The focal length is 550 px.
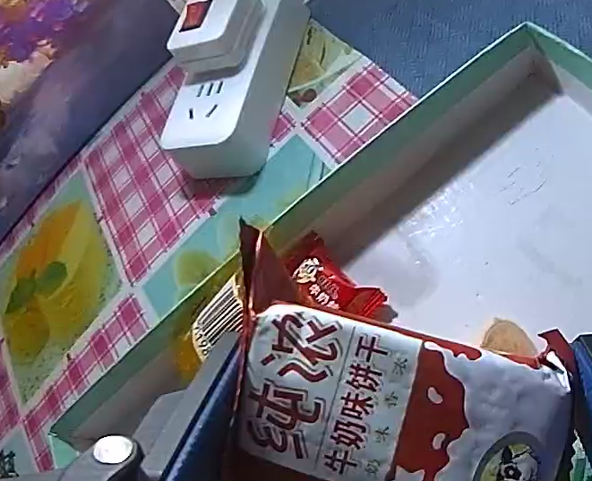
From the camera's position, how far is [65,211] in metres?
0.344

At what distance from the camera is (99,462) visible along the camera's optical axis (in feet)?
0.253

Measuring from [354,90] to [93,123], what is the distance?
0.195 m

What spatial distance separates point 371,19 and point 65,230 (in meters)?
0.229

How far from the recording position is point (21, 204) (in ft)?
1.200

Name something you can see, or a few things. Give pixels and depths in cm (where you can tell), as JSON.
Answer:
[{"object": "small red packet", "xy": [333, 278]}, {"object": "lamp", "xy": [232, 92], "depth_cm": 25.7}]

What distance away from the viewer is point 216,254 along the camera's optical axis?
264mm

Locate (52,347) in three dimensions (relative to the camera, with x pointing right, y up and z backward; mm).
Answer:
(-148, -65, -305)

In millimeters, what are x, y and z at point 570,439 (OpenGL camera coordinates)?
(51, -40, -91)

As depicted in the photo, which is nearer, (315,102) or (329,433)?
(329,433)

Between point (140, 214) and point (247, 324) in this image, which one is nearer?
point (247, 324)

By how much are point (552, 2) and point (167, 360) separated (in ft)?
0.807

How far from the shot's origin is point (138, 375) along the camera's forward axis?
0.239 meters

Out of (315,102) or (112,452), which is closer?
(112,452)

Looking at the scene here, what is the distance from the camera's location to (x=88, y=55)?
32.8 cm

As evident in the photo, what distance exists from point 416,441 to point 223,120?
19.2 centimetres

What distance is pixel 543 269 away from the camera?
0.185 m

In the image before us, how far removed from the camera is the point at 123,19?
323mm
